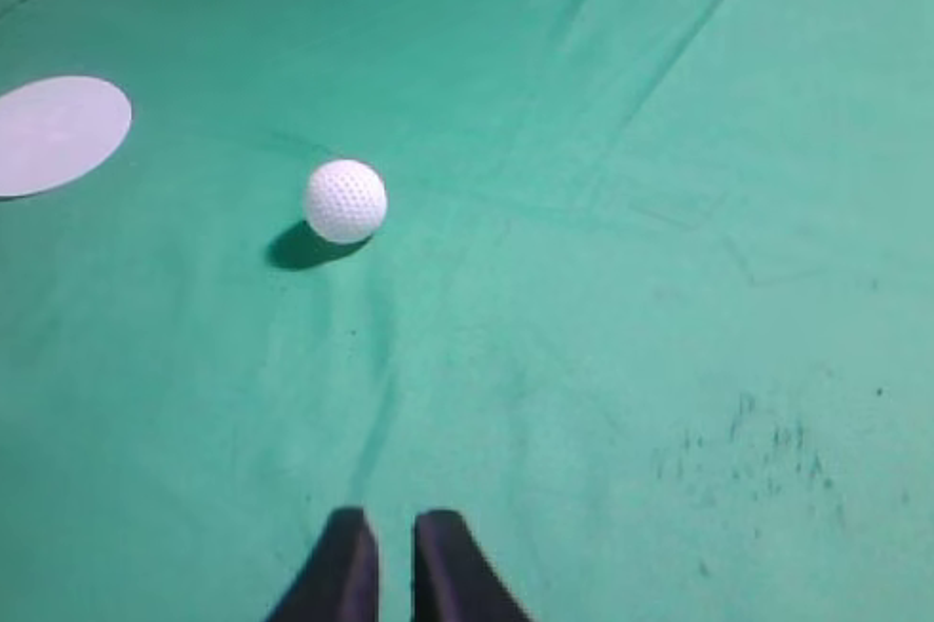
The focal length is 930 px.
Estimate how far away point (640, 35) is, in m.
0.539
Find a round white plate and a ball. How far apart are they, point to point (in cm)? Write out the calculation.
Round white plate: at (50, 132), depth ≈ 62.0 cm
Ball: at (345, 191), depth ≈ 43.8 cm
Offset in the image plane ≈ 21.2 cm
Depth offset = 62.0 - 43.8 = 18.2 cm
Total distance = sqrt(offset in the image plane^2 + depth offset^2) = sqrt(21.2^2 + 18.2^2) = 27.9 cm
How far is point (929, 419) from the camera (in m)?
0.315
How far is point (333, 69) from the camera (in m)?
0.606
